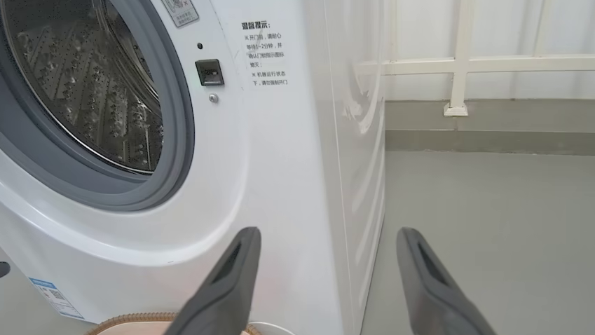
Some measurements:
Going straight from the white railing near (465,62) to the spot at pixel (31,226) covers 40 inches.
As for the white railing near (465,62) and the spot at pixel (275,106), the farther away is the white railing near (465,62).
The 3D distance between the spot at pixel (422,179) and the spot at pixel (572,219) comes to 13 inches.
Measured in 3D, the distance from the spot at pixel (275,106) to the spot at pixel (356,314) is 13 inches.
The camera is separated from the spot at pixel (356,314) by 18 inches.
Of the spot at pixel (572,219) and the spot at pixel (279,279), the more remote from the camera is the spot at pixel (572,219).
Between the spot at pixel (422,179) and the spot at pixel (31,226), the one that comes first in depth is the spot at pixel (31,226).
